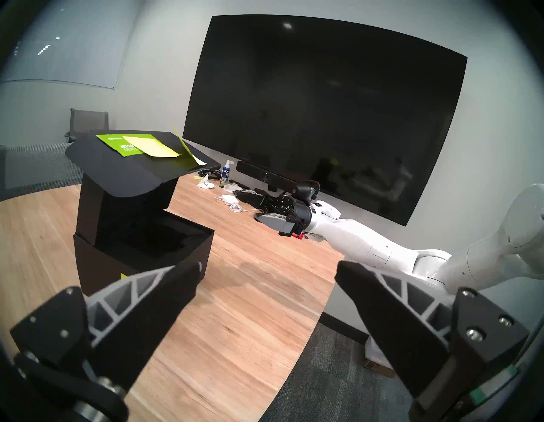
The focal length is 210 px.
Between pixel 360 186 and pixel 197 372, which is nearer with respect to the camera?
pixel 197 372

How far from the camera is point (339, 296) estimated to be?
1401 millimetres

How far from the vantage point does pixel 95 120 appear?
6.387 ft

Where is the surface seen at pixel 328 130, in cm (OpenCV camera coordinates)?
(32.3, -43.8, 112.5)

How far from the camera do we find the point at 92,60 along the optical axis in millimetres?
1663

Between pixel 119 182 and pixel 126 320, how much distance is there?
0.25 m

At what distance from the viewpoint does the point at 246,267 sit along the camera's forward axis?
67.7 cm

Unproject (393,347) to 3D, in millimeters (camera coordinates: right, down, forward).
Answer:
(47, 52, 68)

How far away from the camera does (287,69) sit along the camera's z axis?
1151mm

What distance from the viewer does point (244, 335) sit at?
44.3cm

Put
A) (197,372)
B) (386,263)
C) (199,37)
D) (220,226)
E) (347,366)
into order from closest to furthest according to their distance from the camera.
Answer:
(197,372) < (386,263) < (220,226) < (347,366) < (199,37)

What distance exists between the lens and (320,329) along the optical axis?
1.47 m

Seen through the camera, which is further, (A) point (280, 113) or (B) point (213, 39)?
(B) point (213, 39)

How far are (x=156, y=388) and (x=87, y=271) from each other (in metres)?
0.26

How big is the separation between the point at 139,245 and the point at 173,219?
0.11 meters

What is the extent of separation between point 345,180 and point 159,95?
1.84 metres

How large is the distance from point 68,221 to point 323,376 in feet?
4.87

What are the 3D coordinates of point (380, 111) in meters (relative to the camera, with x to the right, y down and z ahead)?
(0.564, -0.502, 0.992)

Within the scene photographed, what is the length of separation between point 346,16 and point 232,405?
1736 millimetres

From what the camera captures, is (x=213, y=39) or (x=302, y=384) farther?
(x=213, y=39)

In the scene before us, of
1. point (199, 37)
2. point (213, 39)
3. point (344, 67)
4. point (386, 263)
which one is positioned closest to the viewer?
point (386, 263)

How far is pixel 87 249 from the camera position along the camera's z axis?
332mm

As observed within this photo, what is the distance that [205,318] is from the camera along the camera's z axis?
452 mm
